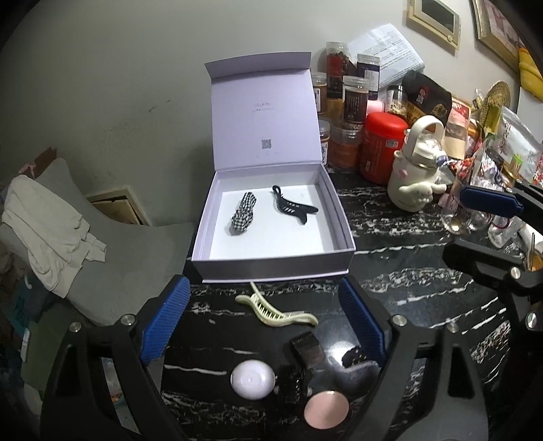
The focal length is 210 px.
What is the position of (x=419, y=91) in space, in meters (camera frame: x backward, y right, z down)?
(-0.312, 0.356, -0.290)

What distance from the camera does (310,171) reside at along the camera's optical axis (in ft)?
1.393

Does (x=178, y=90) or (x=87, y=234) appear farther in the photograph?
(x=87, y=234)

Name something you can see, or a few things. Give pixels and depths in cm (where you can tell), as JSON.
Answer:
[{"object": "black marble table", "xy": [407, 271], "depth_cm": 27.5}, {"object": "black hair clip", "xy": [291, 206], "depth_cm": 37.8}, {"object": "checked hair tie", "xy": [243, 213]}]

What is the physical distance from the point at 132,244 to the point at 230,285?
65.6cm

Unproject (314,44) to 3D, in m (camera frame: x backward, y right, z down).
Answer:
(-0.398, 0.131, -0.457)

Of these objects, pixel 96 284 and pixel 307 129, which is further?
pixel 96 284

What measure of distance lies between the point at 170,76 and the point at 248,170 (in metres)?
0.394

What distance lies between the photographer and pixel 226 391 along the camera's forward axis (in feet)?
0.613

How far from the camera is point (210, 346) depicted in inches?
9.17

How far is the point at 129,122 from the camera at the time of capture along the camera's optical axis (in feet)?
1.790

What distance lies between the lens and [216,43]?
0.400 m

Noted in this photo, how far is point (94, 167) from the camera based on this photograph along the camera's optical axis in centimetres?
65.0

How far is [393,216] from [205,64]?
498mm

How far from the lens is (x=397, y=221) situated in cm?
35.2

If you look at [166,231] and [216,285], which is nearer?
[216,285]

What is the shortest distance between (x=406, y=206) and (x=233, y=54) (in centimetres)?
55.5

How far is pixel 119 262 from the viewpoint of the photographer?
0.654 metres
